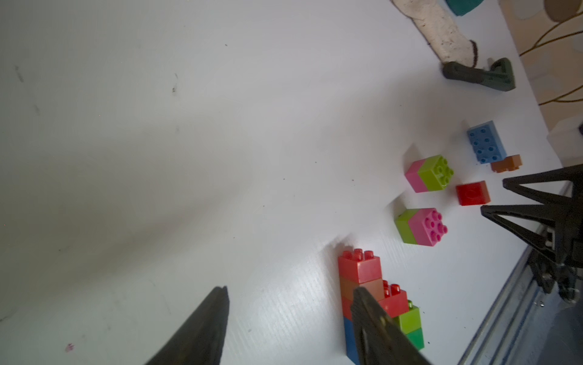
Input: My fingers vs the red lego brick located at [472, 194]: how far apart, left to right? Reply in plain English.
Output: 28.6 centimeters to the right, more or less.
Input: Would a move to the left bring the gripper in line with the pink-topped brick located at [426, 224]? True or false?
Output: false
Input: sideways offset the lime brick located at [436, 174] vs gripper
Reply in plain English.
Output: Just about 18.4 centimeters to the right.
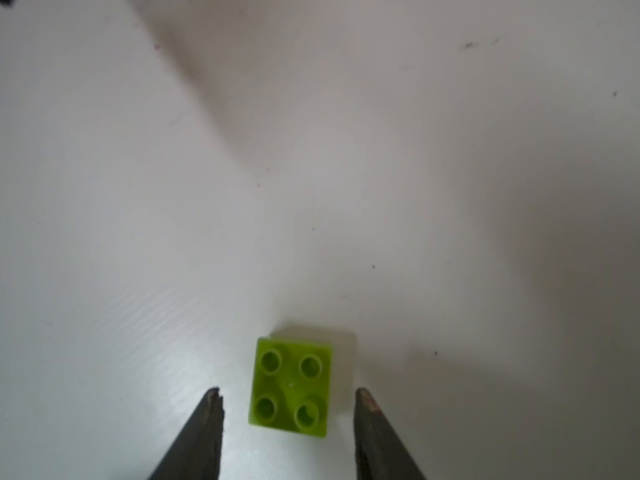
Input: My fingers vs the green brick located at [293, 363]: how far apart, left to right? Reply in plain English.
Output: 0.2 centimeters to the right, more or less.
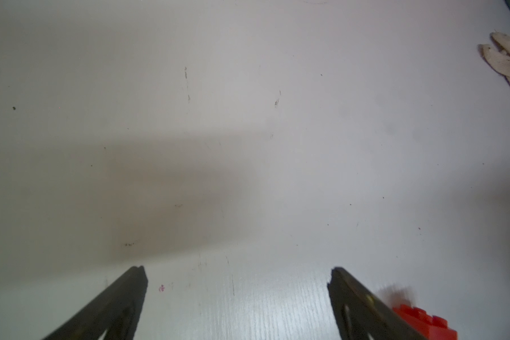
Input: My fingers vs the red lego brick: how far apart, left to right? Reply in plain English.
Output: 16.5 centimeters to the right, more or less.
